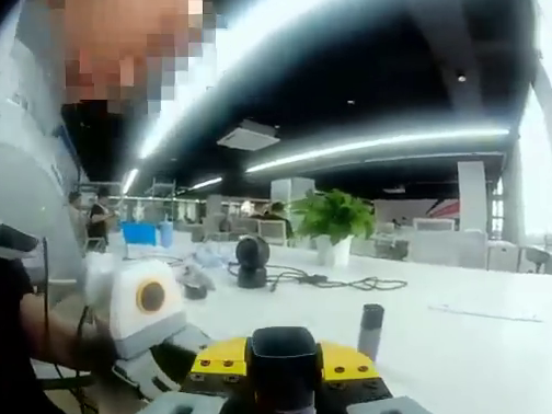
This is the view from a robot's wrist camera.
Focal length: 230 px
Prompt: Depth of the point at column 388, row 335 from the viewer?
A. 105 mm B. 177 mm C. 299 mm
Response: C

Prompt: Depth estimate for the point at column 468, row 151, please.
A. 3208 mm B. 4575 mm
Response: A

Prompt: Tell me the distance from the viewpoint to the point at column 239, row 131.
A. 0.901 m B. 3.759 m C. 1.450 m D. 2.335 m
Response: B

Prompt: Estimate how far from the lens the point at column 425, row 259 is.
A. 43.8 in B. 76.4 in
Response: A

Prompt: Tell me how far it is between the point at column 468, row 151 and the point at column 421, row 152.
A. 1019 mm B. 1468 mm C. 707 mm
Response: A

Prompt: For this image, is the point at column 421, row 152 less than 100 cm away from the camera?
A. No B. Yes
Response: A

